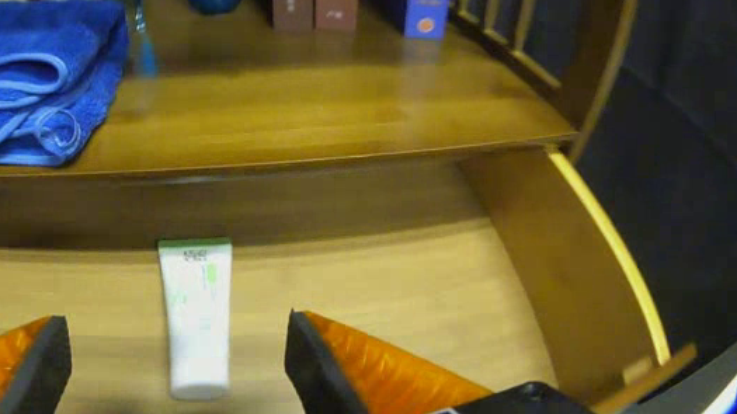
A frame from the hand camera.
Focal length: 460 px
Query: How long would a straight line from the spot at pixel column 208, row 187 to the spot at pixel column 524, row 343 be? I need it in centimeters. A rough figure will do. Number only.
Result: 30
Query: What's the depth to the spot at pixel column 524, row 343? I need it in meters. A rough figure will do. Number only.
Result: 0.32
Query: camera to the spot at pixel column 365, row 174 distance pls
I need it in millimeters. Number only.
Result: 415
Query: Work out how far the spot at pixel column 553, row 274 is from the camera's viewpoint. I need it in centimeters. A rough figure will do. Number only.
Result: 32
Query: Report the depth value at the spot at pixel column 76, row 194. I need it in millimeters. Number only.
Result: 331
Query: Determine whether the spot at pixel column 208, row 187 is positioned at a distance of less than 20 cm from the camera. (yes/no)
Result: no
